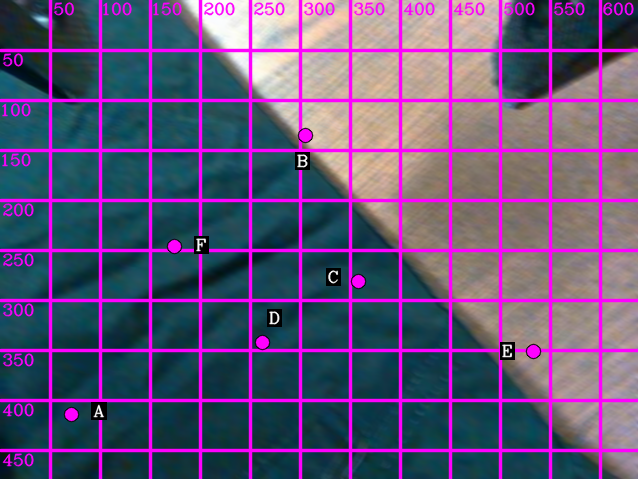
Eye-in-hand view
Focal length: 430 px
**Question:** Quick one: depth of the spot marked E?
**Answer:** The spot marked E appears at a camera distance of 182mm.

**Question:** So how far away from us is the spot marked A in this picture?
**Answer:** Relative to the camera, the spot marked A sits at a depth of 210mm.

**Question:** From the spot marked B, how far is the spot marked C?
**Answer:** The distance from the spot marked B to the spot marked C is 67mm.

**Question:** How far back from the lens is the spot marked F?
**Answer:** The z-distance from the camera to the spot marked F is 197mm.

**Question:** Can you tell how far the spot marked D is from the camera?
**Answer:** In camera coordinates, the spot marked D has a depth of 196mm.

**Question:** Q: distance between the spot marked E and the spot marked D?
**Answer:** Taking depth into account, the spot marked E and the spot marked D are 115mm apart.

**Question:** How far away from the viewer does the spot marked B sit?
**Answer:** The spot marked B lies at roughly 186mm from the camera.

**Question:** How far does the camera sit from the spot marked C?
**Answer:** From the lens, the spot marked C is about 188mm away.

